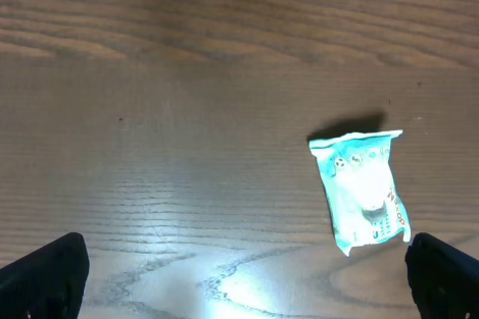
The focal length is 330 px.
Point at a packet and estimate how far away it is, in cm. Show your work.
Position in the image: (368, 210)
Edge pixels: (354, 132), (375, 243)
Apparent size = √((375 - 354)² + (243 - 132)²) = 113 px
Physical size ≈ 11.0 cm
Depth = focal length · physical size / apparent size = 330 · 11.0 / 113 = 32.1 cm
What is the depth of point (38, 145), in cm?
29.0
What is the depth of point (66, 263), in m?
0.09
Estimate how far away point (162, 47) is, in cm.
30.1
